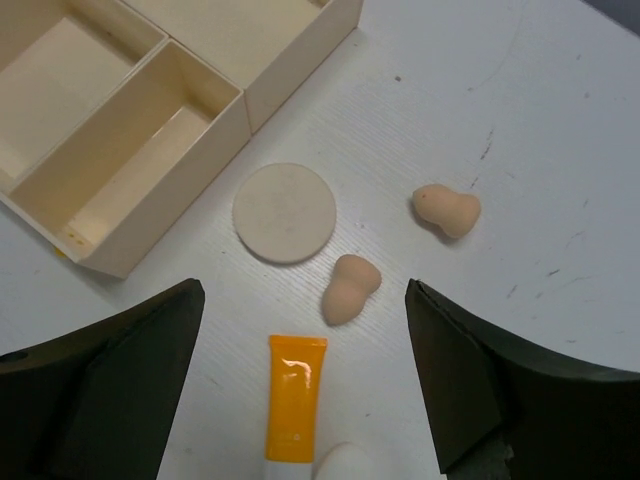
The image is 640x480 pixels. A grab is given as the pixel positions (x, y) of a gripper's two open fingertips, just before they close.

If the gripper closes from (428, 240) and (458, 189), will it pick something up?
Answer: Yes

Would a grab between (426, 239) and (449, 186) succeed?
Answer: Yes

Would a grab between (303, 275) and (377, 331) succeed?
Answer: Yes

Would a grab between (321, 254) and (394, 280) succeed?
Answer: Yes

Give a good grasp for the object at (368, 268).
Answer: [[315, 273], [376, 311]]

